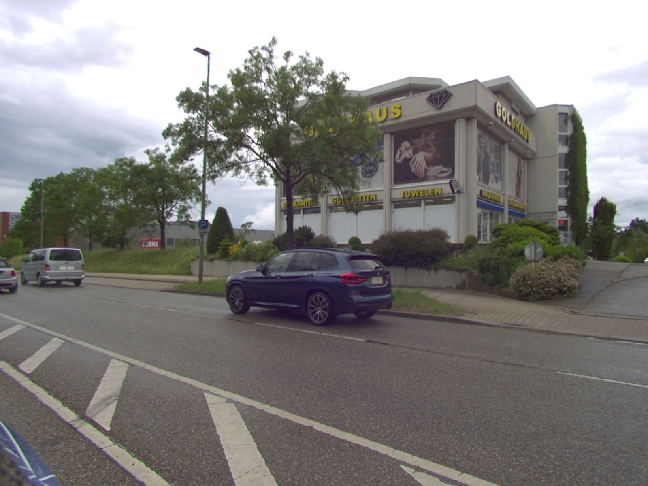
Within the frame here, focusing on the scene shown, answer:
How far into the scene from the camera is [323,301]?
8.57 m

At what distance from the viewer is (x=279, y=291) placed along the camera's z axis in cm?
947

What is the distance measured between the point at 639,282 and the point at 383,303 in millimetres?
10689

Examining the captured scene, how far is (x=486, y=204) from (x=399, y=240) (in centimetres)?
873

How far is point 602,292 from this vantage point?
1177 centimetres

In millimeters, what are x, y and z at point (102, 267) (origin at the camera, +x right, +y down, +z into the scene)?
(-20138, 2218, 37317)

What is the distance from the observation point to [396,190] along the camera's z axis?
25.4 metres

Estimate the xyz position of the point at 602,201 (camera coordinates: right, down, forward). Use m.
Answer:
(23.91, -3.47, 34.02)

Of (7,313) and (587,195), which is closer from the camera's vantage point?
(7,313)

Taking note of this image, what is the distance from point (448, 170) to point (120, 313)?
18763 millimetres

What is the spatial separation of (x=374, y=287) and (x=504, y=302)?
599 centimetres

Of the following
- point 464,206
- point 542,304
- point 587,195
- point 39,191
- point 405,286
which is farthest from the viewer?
point 39,191

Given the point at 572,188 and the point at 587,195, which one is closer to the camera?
the point at 572,188

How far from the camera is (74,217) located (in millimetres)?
53625

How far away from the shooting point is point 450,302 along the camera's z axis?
1080 cm

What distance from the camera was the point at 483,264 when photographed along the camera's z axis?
48.4 ft

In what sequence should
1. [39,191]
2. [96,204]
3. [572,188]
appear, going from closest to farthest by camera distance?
1. [572,188]
2. [96,204]
3. [39,191]

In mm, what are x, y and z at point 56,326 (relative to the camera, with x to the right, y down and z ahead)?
(-5618, 1702, 8655)

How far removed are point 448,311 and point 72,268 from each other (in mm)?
18586

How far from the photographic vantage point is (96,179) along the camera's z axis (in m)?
52.4

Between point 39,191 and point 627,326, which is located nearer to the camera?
point 627,326

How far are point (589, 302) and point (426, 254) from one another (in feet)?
24.9

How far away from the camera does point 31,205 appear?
55896 mm
